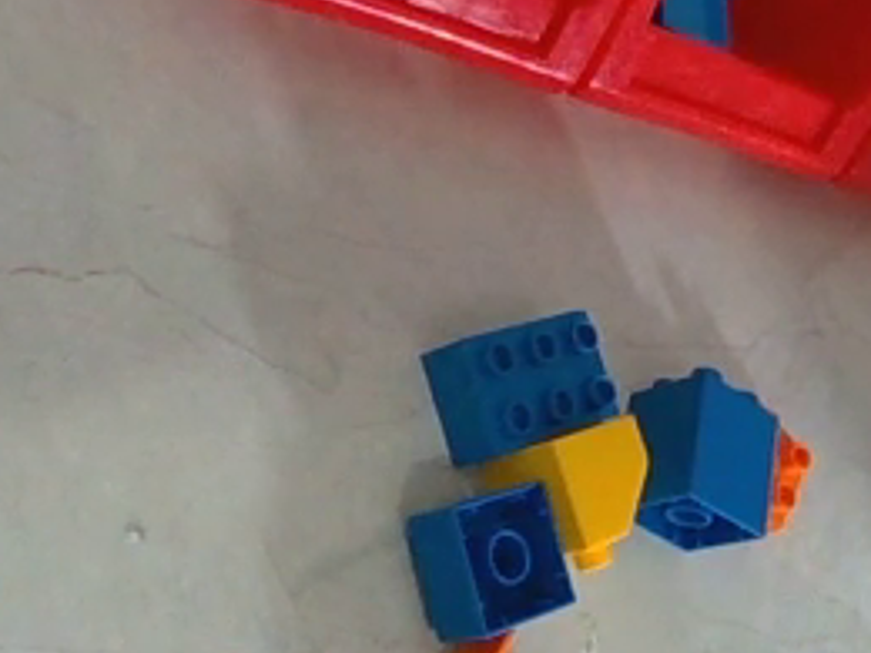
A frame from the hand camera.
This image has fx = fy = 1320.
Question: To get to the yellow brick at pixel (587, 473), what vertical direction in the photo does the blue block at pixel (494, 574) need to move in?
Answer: up

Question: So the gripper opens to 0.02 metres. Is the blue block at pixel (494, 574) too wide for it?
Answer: yes

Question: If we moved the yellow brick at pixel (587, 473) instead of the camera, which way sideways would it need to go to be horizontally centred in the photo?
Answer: left

